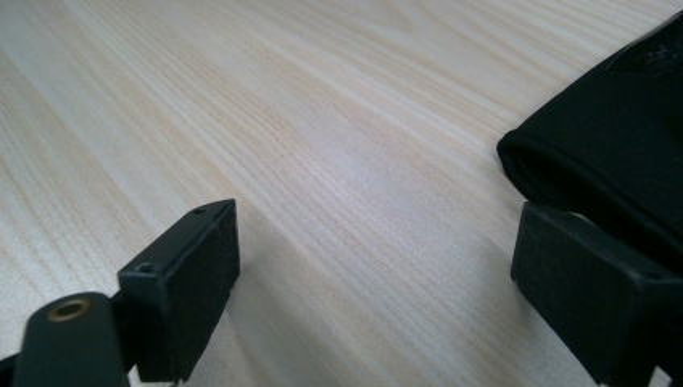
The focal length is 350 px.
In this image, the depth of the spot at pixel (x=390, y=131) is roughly 12.9 cm.
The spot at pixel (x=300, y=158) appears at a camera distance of 12.4 cm.
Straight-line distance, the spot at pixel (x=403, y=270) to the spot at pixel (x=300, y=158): 5.2 cm.
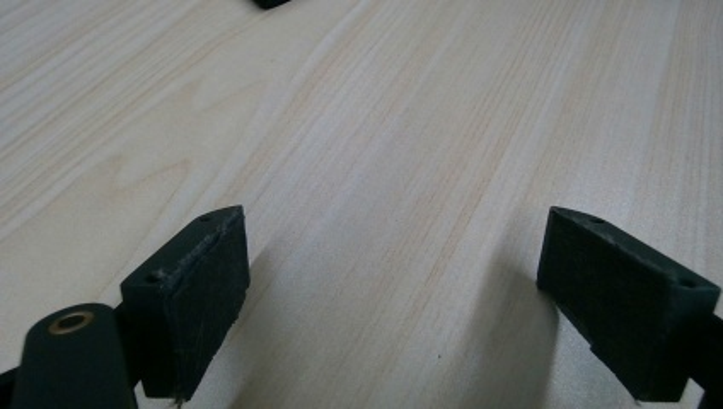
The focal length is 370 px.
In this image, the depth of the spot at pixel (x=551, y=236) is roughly 8.6 cm.
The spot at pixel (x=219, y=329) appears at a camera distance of 7.6 cm.
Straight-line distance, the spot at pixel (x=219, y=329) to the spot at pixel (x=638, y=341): 8.0 cm.
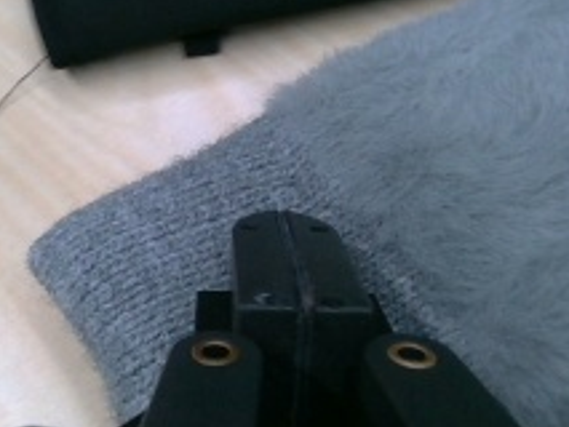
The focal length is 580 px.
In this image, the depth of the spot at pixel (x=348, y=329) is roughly 8.0 cm.
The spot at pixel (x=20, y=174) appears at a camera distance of 14.5 cm.
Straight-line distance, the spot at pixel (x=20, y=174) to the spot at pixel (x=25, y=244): 2.0 cm.
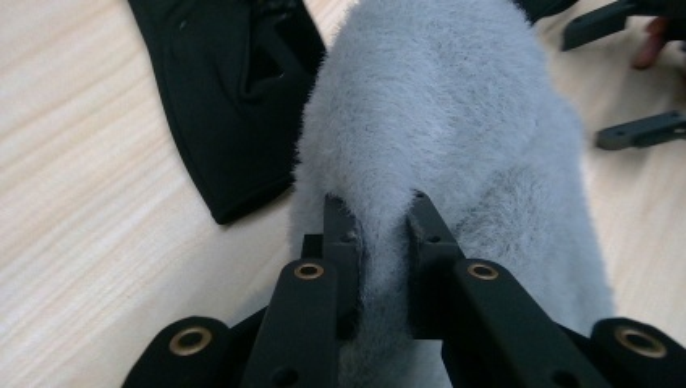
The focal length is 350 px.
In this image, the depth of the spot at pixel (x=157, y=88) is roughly 19.4 cm.
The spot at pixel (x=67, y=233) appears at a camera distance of 16.3 cm.
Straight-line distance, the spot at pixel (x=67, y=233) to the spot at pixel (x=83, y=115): 6.3 cm.
